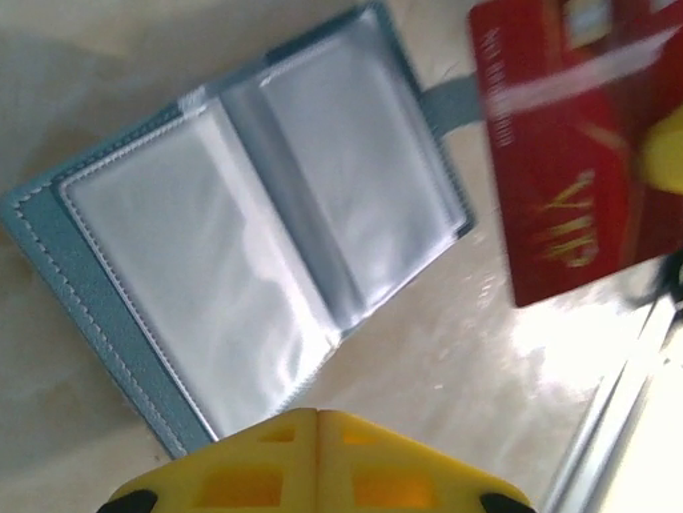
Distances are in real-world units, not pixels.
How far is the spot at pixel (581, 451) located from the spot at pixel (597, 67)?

262 millimetres

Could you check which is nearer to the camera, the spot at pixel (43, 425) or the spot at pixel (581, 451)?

the spot at pixel (43, 425)

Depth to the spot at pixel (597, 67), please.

121 millimetres

